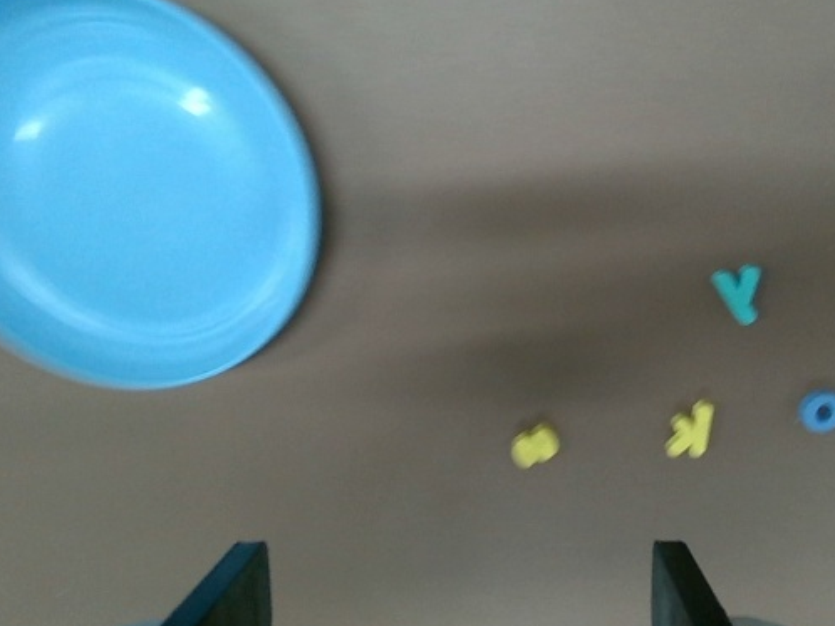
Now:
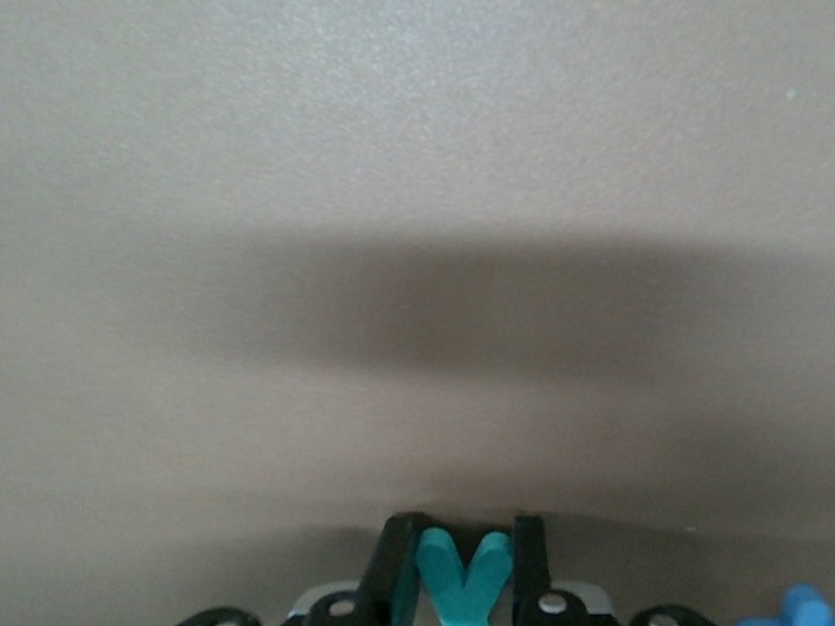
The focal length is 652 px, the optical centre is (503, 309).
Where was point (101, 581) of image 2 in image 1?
[581, 321]
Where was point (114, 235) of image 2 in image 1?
[578, 169]
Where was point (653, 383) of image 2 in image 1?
[807, 185]
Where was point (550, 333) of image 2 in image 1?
[761, 172]
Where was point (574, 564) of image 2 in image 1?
[782, 274]
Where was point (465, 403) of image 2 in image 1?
[728, 210]
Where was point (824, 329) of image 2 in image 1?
out of view
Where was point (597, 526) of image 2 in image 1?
[790, 254]
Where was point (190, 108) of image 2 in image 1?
[604, 109]
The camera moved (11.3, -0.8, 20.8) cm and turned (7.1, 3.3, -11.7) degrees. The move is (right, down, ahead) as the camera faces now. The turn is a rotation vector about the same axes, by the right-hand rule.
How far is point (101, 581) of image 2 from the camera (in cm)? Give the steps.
In image 1: (581, 321)
Lens distortion: small
Corrected for the turn = (581, 321) rotated by (-7.1, -3.3, 11.7) degrees = (532, 414)
Parallax in x = 532 - 101 = 431 px
Pixels from centre = 532 - 503 = 29 px
Depth = (focal length · move right - pixels from centre · move ahead) / parallax = (652 · 11.3 - 29 · 20.8) / 431 = (7367.6 - 603.2) / 431 = 6764.4 / 431 = 15.7 cm
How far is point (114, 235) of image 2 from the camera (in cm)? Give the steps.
In image 1: (578, 169)
Lens distortion: small
Corrected for the turn = (578, 169) rotated by (-7.1, -3.3, 11.7) degrees = (557, 266)
Parallax in x = 557 - 114 = 443 px
Pixels from centre = 557 - 503 = 54 px
Depth = (focal length · move right - pixels from centre · move ahead) / parallax = (652 · 11.3 - 54 · 20.8) / 443 = (7367.6 - 1123.2) / 443 = 6244.4 / 443 = 14.1 cm
